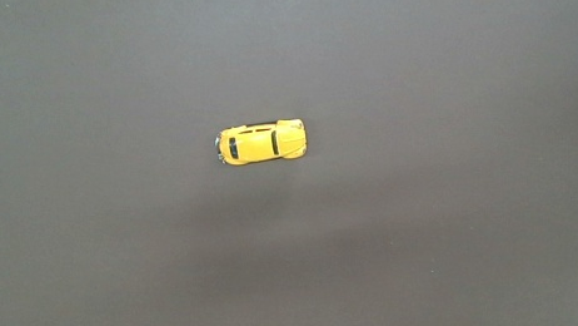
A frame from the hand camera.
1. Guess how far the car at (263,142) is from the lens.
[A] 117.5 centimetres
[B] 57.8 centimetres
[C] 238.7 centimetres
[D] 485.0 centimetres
[B] 57.8 centimetres
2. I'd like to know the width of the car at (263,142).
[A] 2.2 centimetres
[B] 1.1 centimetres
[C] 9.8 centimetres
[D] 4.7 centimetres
[D] 4.7 centimetres
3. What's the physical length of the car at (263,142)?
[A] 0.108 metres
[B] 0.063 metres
[A] 0.108 metres
